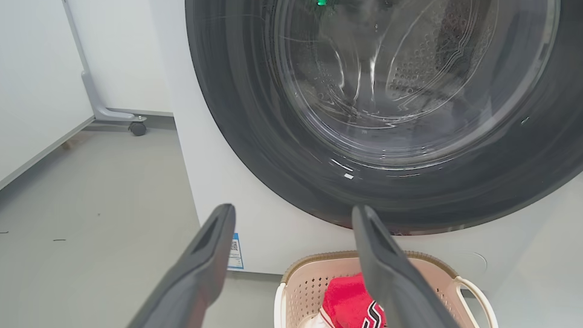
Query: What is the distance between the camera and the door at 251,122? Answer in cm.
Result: 39 cm
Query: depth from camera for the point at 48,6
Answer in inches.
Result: 29 in
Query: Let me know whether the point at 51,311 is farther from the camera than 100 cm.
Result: no
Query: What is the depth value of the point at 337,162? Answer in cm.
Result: 41 cm
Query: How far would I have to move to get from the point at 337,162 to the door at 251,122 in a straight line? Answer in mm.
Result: 127 mm
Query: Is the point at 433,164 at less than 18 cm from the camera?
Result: no
